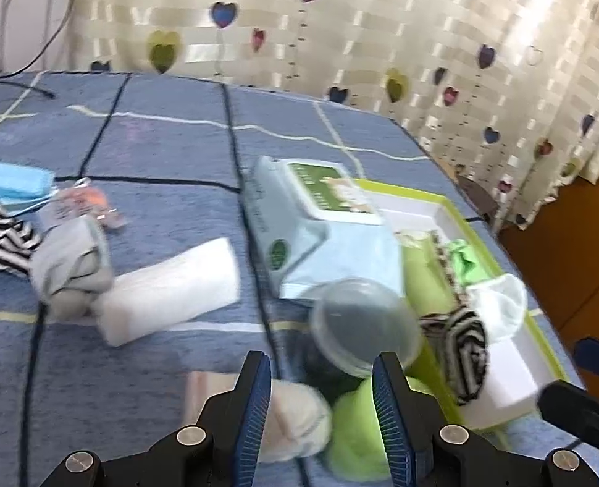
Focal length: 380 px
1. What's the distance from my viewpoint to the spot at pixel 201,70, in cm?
58 cm
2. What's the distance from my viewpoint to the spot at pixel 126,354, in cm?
22 cm
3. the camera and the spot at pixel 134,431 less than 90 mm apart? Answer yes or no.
no
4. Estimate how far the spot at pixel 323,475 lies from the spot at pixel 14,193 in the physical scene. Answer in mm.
315 mm
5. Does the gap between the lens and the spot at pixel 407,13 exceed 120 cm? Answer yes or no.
no
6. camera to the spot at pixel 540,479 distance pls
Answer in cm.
6 cm
